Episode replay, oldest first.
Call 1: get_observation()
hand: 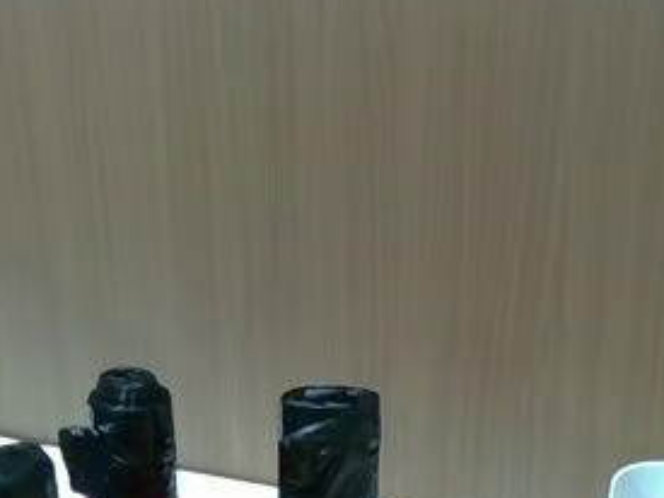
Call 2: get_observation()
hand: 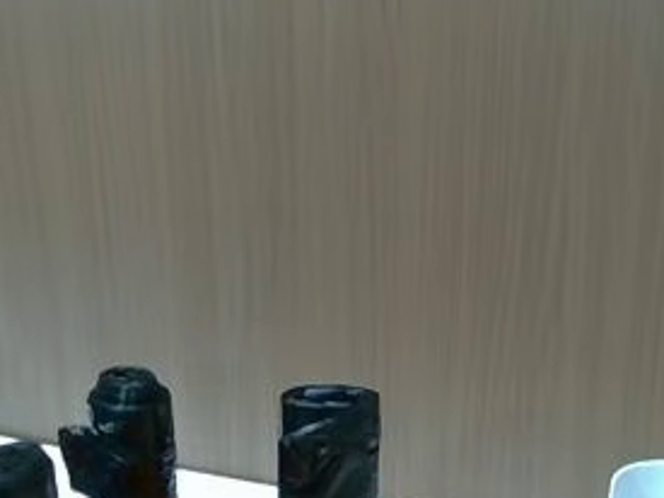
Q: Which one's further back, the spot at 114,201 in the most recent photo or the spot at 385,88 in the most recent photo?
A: The spot at 114,201 in the most recent photo
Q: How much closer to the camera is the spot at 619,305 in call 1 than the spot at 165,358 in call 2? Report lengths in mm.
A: 122 millimeters
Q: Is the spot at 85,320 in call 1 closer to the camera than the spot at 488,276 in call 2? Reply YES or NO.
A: NO
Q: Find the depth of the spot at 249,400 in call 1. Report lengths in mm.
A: Approximately 666 millimeters
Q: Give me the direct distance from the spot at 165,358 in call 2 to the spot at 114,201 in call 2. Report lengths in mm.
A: Approximately 116 millimeters
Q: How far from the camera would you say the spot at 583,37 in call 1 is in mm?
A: Approximately 526 millimeters
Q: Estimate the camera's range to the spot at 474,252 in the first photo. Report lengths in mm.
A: Approximately 581 millimeters
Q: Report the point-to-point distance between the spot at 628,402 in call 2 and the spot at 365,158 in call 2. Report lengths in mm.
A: Approximately 220 millimeters
